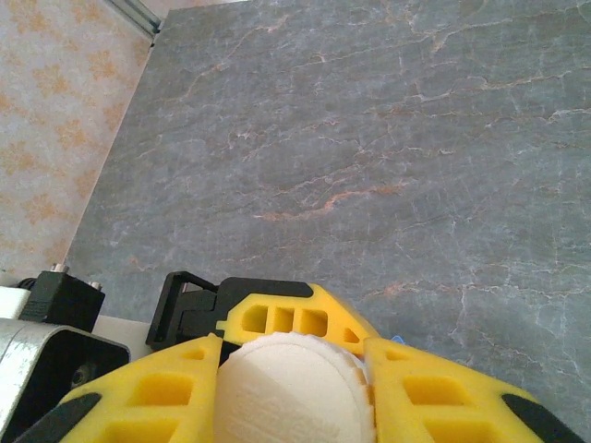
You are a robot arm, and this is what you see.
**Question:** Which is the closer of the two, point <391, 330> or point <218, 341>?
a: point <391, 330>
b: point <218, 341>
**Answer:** b

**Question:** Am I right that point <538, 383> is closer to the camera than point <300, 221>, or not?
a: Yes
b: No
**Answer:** a

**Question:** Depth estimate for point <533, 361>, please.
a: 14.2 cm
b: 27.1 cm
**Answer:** b

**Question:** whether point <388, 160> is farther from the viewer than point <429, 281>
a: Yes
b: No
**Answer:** a

